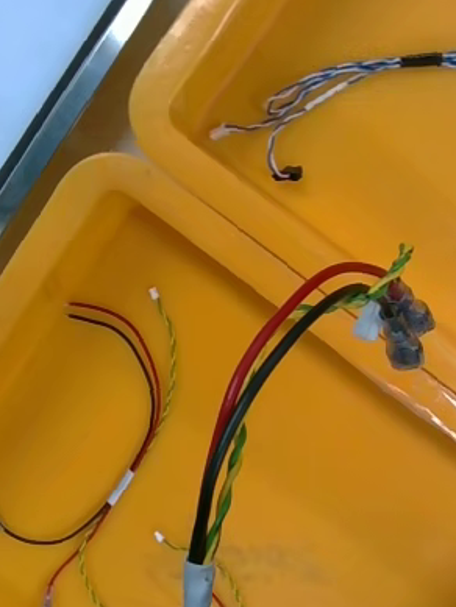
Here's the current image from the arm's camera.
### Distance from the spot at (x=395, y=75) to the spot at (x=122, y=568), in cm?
29.5

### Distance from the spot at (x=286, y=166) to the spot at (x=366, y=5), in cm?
8.0

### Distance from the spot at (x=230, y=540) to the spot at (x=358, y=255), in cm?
16.9

